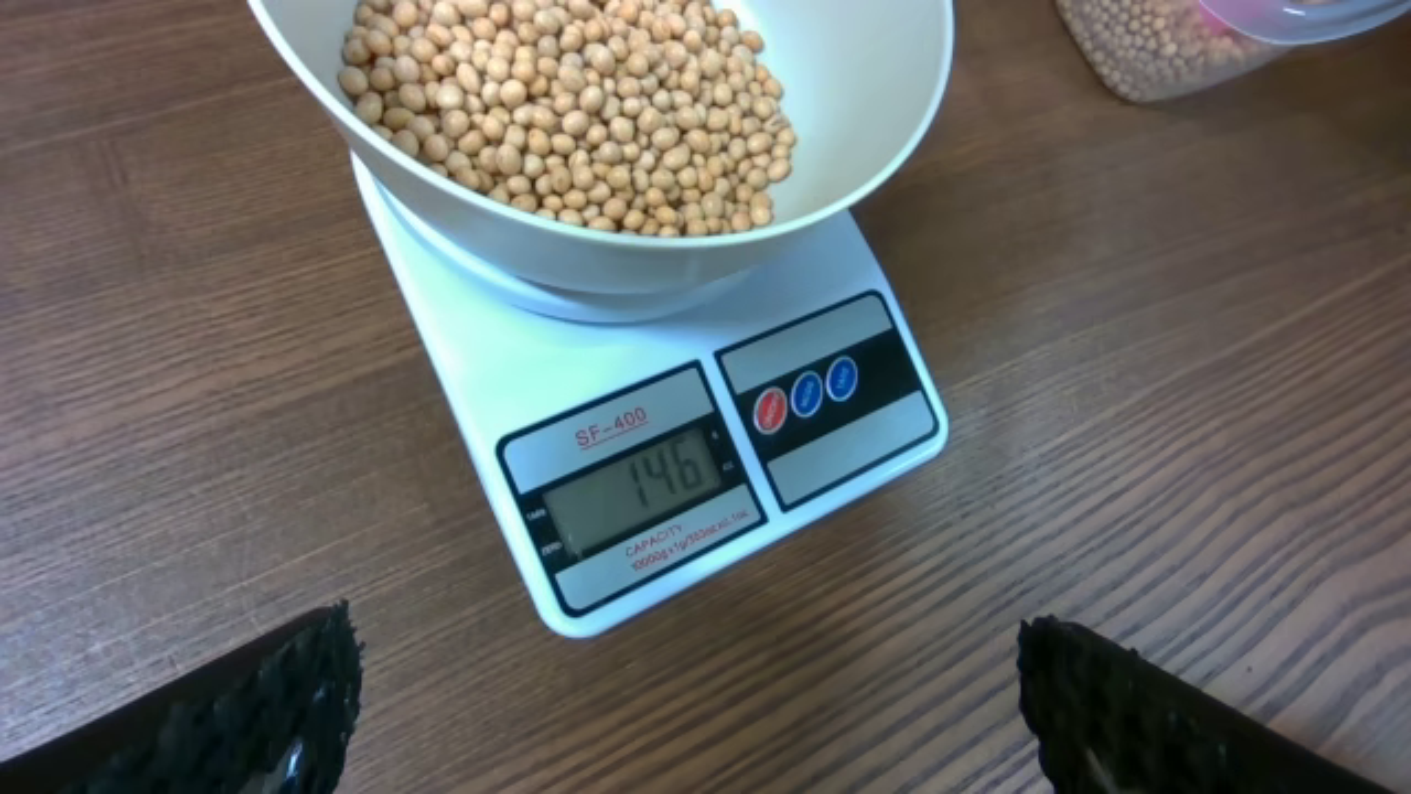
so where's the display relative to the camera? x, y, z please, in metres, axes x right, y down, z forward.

(-0.013, 0.023, 0.219)

